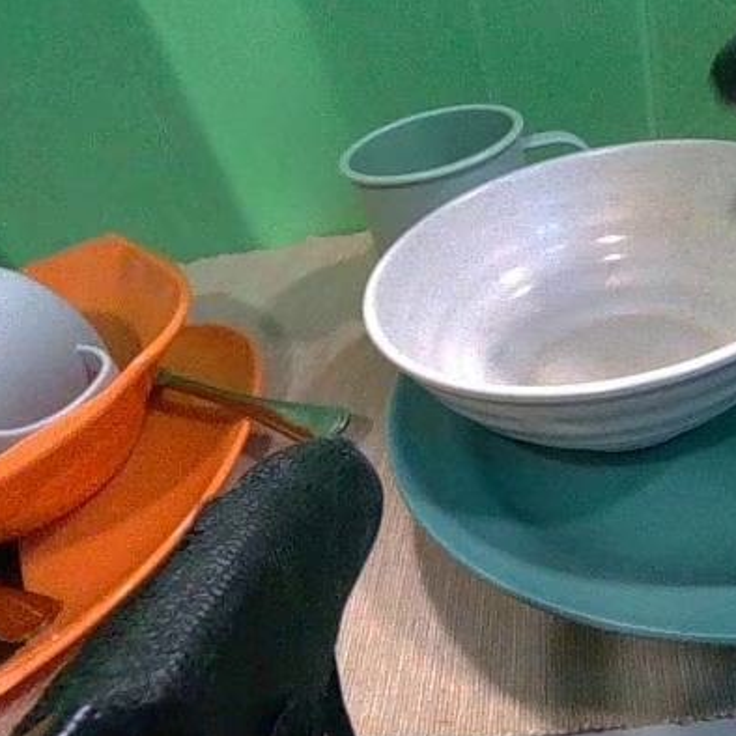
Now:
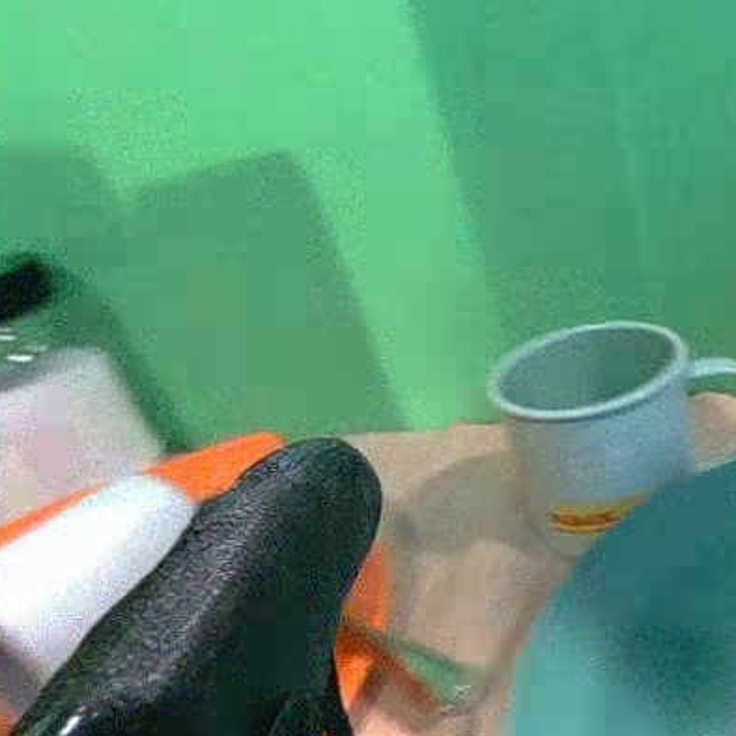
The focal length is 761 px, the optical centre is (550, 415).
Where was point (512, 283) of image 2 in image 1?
[347, 72]
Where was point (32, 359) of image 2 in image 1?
out of view
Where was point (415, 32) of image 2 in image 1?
out of view
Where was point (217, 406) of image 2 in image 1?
[51, 239]
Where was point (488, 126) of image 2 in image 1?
out of view
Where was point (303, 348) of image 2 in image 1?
[137, 164]
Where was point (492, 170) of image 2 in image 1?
out of view
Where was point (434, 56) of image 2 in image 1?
out of view
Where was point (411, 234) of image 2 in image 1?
[235, 25]
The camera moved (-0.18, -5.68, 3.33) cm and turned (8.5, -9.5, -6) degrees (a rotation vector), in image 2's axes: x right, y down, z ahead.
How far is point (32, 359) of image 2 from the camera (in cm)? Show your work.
Match in image 1: out of view, so can't triangulate
Estimated depth ≈ 41.0 cm
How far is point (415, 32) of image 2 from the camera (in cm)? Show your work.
Match in image 1: out of view, so can't triangulate
Estimated depth ≈ 35.1 cm
